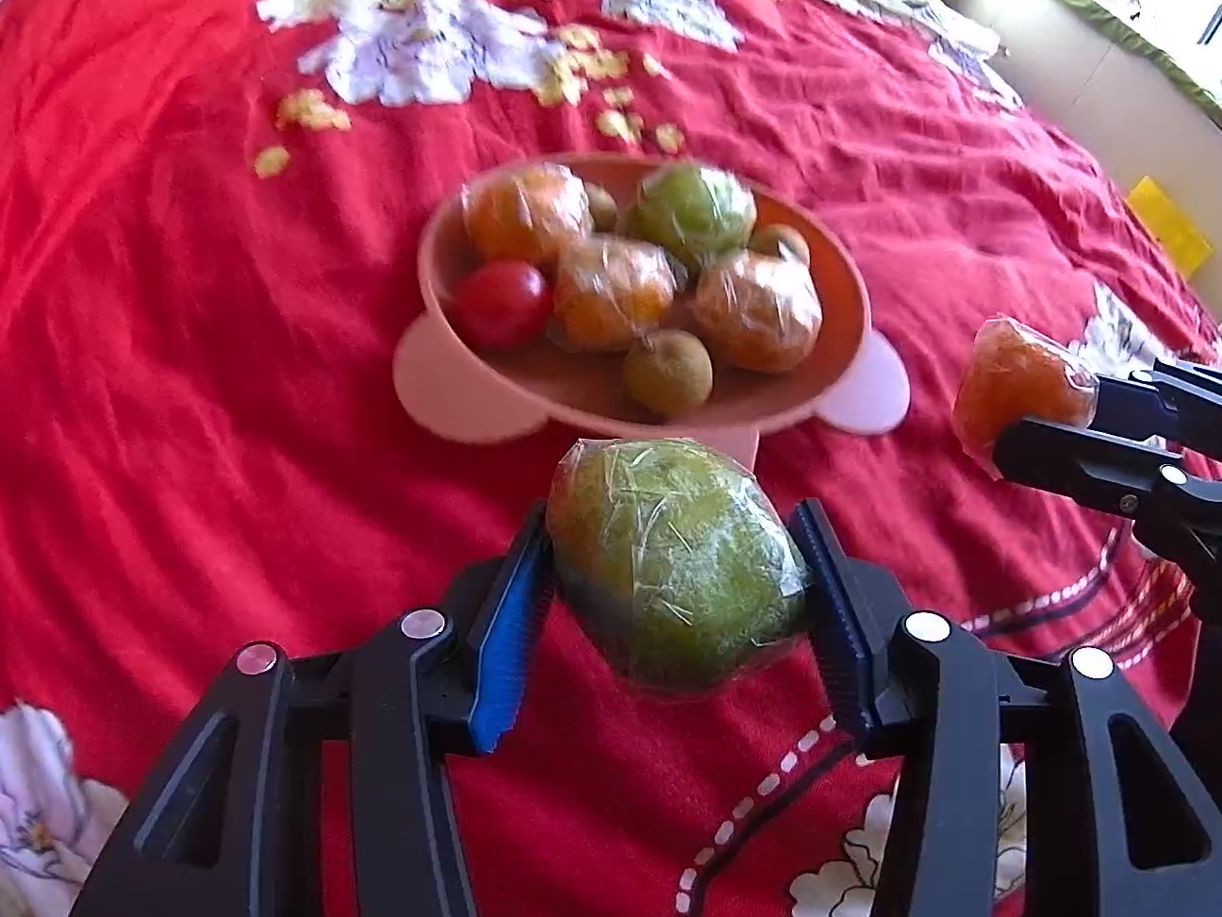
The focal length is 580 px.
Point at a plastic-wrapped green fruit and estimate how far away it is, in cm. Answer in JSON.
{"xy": [680, 571], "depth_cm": 8.8}
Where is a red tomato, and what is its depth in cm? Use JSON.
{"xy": [502, 307], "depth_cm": 16.5}
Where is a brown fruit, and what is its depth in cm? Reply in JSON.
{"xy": [669, 375], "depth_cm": 16.7}
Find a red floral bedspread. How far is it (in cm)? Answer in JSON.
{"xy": [680, 839], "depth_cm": 11.1}
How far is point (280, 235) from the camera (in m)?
0.166
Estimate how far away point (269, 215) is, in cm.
17.0
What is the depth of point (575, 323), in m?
0.171
